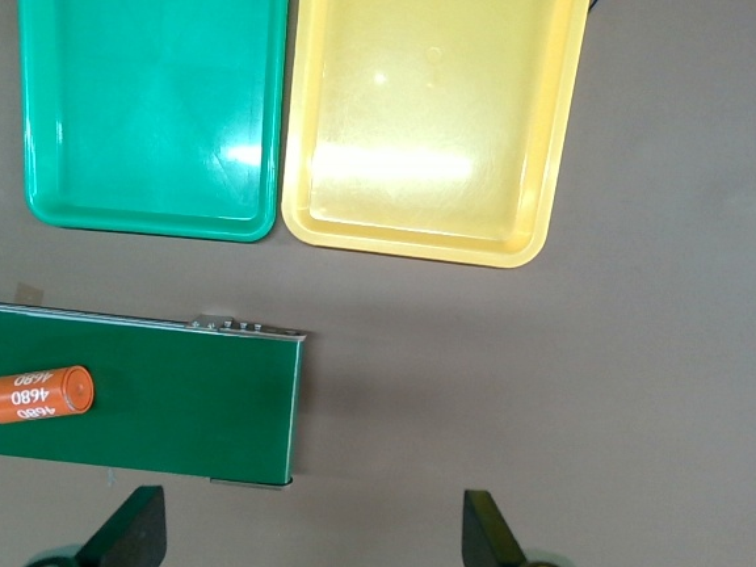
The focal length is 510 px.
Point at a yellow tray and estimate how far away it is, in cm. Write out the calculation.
Pixel: (432, 104)
Opposite edges: (291, 110), (563, 135)
Size in the image = sqrt((563 - 291)**2 + (135 - 110)**2) = 273 px
Physical size ~ 26.4 cm
Distance from the camera = focal length * physical size / size in the image = 510 * 26.4 / 273 = 49.3 cm
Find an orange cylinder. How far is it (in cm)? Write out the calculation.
Pixel: (47, 393)
Opposite edges: (35, 371), (41, 418)
Size in the image = sqrt((41 - 35)**2 + (418 - 371)**2) = 47 px
Physical size ~ 4.4 cm
Distance from the camera = focal length * physical size / size in the image = 510 * 4.4 / 47 = 47.7 cm
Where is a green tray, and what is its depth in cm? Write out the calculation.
Pixel: (152, 97)
Opposite edges: (24, 120), (278, 120)
Size in the image = 278 - 24 = 254 px
Physical size ~ 25.2 cm
Distance from the camera = focal length * physical size / size in the image = 510 * 25.2 / 254 = 50.6 cm
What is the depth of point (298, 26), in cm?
47.7
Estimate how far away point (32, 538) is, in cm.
60.4
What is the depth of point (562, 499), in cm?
58.5
